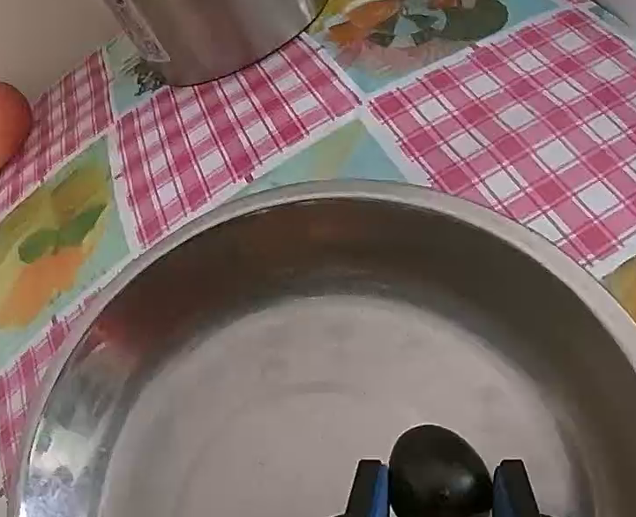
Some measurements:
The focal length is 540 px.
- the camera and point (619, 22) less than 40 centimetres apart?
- yes
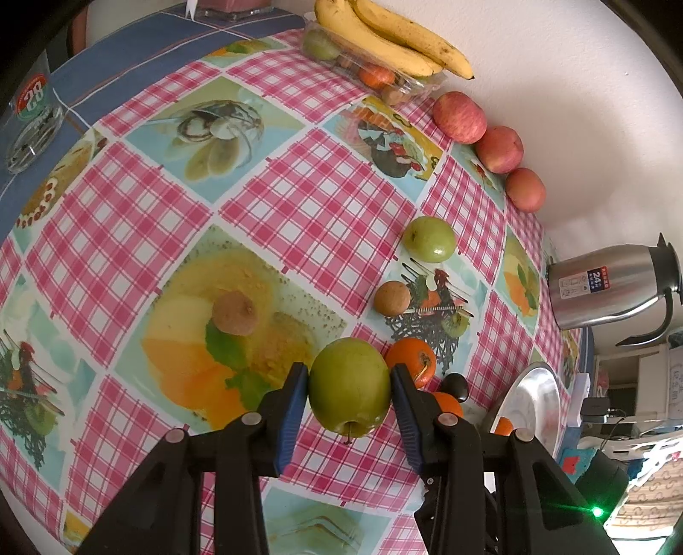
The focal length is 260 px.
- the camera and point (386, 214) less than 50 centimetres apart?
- yes
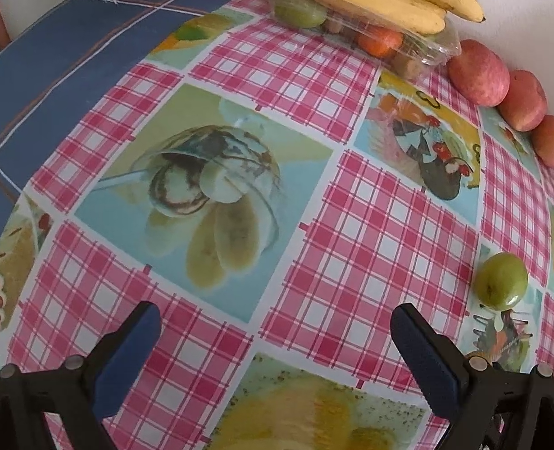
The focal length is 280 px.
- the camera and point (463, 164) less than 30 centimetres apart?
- yes
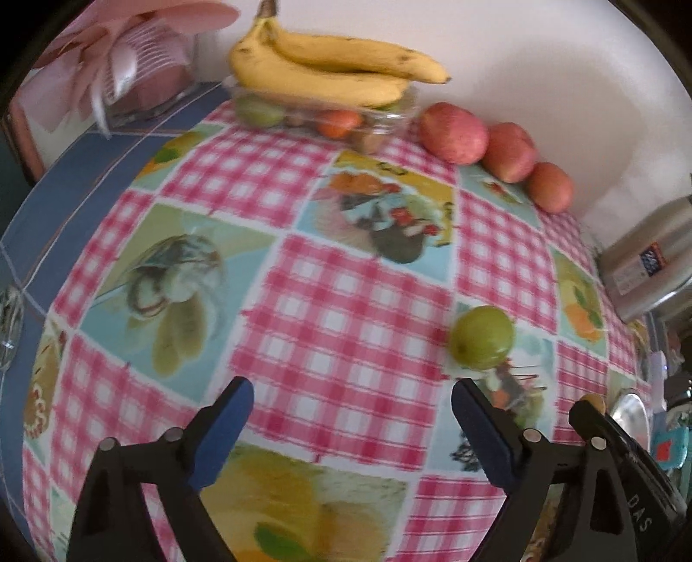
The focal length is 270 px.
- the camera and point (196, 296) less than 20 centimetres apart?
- yes
